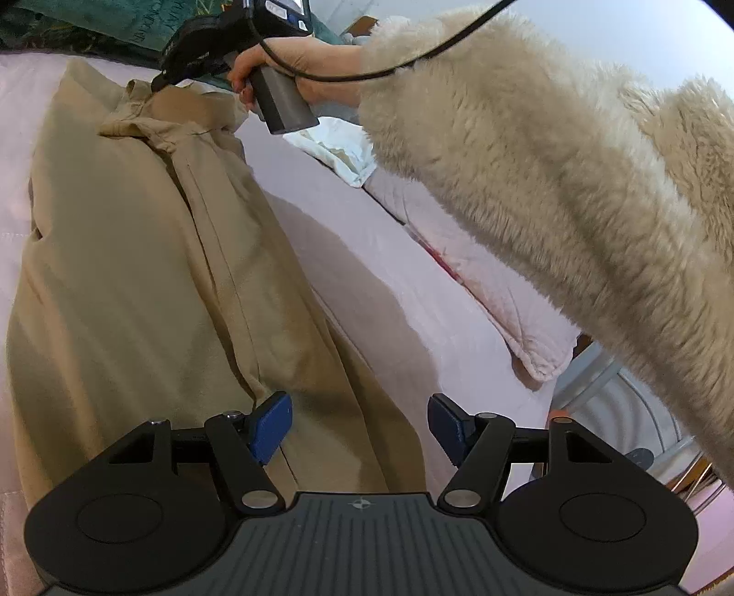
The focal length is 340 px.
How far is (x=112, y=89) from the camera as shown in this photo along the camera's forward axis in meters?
0.227

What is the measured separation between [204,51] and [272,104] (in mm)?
93

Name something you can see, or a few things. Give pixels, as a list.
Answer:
- pink bed (367, 275)
- tan trousers (152, 284)

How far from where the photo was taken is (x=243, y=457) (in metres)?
0.075

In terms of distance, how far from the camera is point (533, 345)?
1.542 ft

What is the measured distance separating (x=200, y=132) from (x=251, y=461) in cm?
29.5

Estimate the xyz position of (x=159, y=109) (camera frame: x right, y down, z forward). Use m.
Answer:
(-0.191, -0.193, 0.240)

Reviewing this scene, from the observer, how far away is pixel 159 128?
0.702 feet

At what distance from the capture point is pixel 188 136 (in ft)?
0.772

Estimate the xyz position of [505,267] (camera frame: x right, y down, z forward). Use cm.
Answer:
(23.5, -7.7, 53.4)

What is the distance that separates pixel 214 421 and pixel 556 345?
503 millimetres

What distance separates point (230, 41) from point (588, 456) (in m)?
0.350

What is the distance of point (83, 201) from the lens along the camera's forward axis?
0.398 feet

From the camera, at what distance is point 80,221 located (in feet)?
0.371

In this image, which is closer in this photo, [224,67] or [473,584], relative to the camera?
[473,584]

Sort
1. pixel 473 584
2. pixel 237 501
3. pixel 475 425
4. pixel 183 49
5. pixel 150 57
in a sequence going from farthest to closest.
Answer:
1. pixel 150 57
2. pixel 183 49
3. pixel 475 425
4. pixel 237 501
5. pixel 473 584

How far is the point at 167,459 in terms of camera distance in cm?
6.6

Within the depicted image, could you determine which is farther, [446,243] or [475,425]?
[446,243]
